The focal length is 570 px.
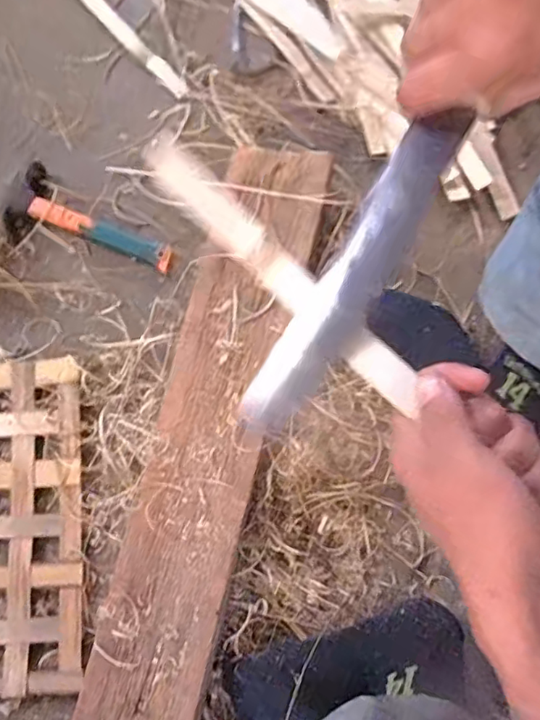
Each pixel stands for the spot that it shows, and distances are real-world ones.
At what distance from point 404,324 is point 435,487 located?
40.1 centimetres

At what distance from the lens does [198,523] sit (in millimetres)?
542

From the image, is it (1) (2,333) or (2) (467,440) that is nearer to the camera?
(2) (467,440)

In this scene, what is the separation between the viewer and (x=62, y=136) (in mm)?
732

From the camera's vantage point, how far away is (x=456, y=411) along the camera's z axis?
0.936 feet

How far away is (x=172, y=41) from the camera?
2.595ft

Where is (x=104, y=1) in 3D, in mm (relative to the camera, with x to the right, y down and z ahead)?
(-214, -445, 794)

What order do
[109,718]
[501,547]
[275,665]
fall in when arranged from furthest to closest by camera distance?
1. [275,665]
2. [109,718]
3. [501,547]

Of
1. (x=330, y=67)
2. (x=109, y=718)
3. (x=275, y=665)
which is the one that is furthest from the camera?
(x=330, y=67)

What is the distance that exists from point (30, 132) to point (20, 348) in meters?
0.28

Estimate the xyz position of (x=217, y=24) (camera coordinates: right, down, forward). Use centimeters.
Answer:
(-7.1, -41.2, 79.6)

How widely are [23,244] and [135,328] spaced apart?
173 mm

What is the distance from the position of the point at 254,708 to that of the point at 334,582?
0.489ft

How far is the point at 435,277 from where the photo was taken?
2.289 ft

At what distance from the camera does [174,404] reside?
1.923 ft

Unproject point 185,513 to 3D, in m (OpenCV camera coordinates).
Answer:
(-0.083, 0.153, 0.545)

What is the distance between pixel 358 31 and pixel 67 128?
377 millimetres

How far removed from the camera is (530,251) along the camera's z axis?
48.3 cm

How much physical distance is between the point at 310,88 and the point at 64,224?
346 mm

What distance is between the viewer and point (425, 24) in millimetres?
321

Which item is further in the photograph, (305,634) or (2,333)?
(2,333)

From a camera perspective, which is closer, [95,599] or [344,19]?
[95,599]

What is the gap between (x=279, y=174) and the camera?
67.7 centimetres
